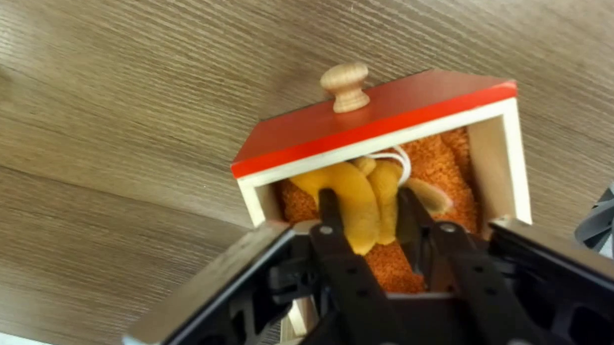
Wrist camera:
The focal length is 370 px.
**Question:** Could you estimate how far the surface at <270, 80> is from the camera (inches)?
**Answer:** 8.8 in

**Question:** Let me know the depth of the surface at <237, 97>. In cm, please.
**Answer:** 22.7 cm

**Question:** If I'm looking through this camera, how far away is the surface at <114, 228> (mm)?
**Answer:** 263 mm

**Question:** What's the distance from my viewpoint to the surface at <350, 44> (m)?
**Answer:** 0.216 m

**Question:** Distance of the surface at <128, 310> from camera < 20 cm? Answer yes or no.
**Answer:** no

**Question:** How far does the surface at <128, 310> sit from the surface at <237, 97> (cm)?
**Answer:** 19.6 cm

